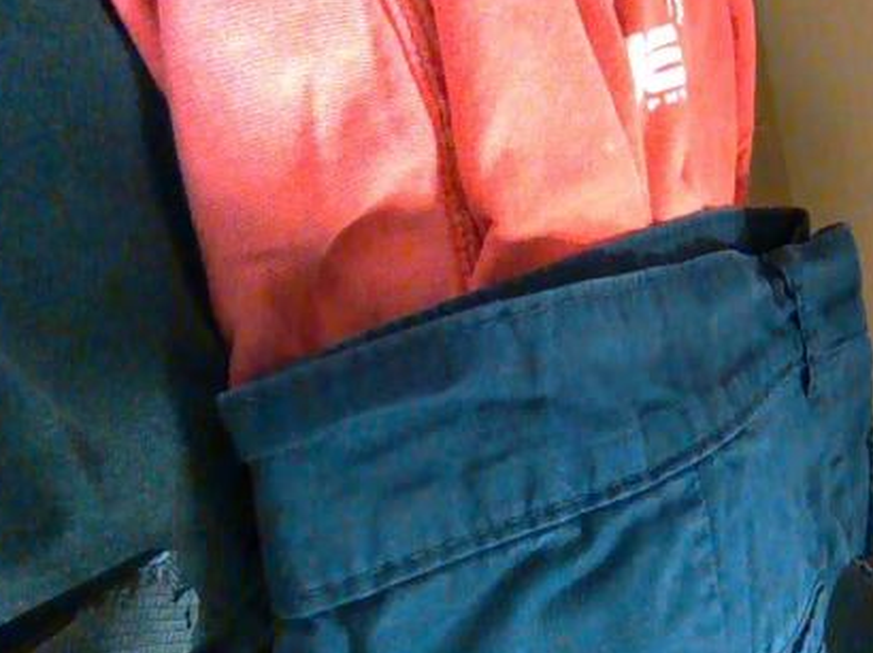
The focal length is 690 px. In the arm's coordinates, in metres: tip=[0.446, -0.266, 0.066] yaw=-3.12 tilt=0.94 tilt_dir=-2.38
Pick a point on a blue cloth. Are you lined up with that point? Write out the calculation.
Blue cloth: at (563, 469)
Going straight down, the gripper lands at: (403, 566)
Gap right in the image ≈ 0.028 m
Gap up in the image ≈ 0.015 m
Image right, in the arm's axes = (cos(yaw), sin(yaw)) = (cos(-3.12), sin(-3.12)) = (-1.000, -0.022)
Image up, in the arm's axes = (-sin(yaw), cos(yaw)) = (0.022, -1.000)
Move = gap right × image right + gap up × image up = 0.028 × (-1.000, -0.022) + 0.015 × (0.022, -1.000) = (-0.028, -0.016) m
Target = tip + move = (0.446, -0.266) + (-0.028, -0.016) = (0.418, -0.282) m
Length of the move = √((-0.028)² + (-0.016)²) = 0.032 m
Lined up (within 0.02 m)? 0.032 ≥ 0.02, so no
